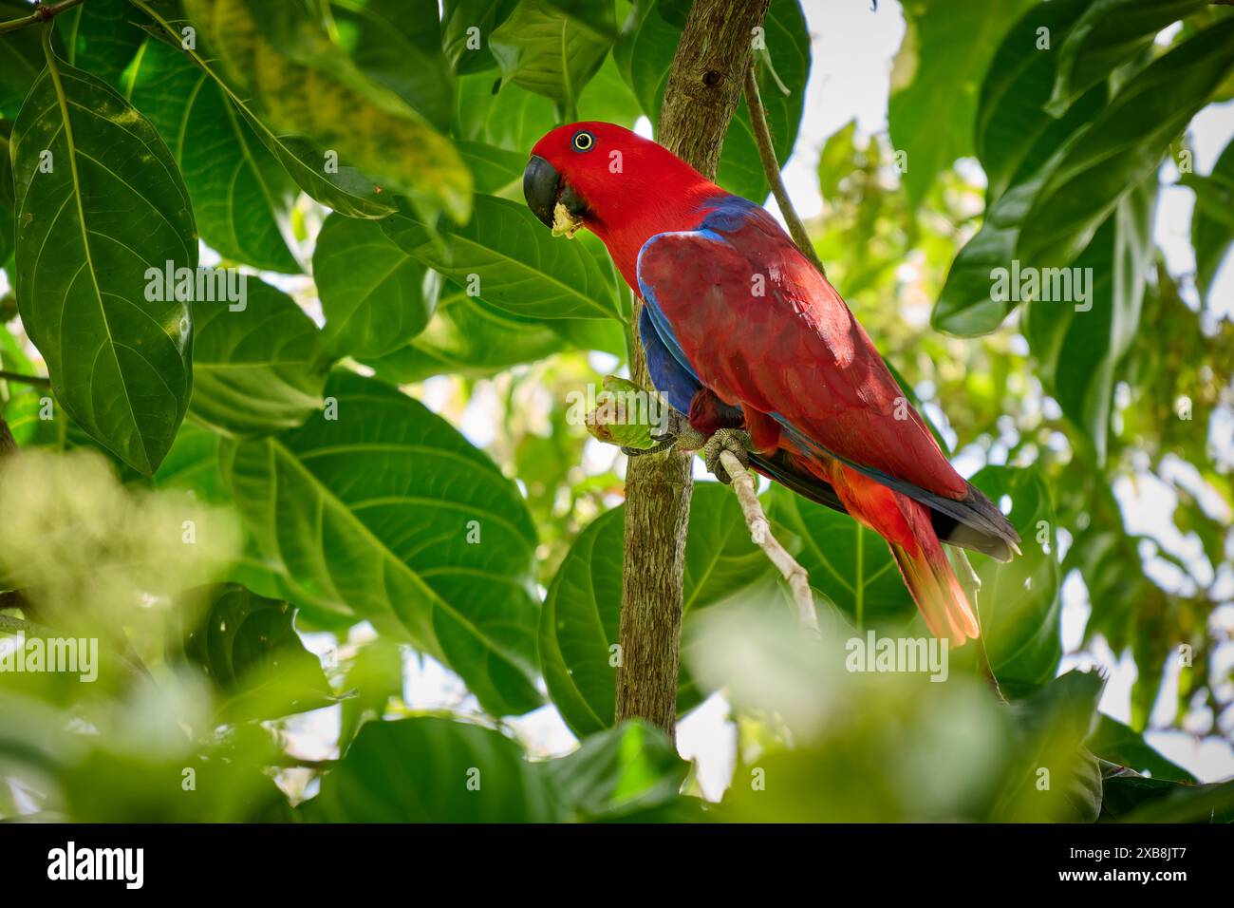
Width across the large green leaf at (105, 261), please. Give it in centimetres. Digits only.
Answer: 9.2
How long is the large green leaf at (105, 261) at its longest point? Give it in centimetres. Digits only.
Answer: 22.0
